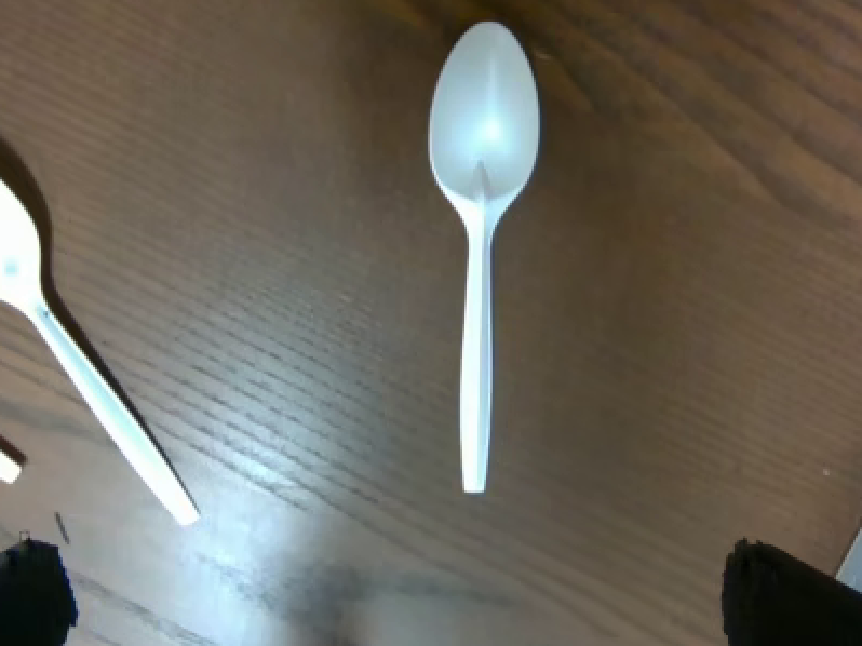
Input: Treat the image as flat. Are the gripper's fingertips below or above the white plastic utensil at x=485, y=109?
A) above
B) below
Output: B)
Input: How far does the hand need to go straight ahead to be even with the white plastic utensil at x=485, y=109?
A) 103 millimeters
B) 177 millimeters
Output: B)
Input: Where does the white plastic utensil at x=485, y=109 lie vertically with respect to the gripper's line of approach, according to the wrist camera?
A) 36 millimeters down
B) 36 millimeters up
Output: B)
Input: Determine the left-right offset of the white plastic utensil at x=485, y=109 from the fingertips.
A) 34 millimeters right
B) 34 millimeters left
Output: A)
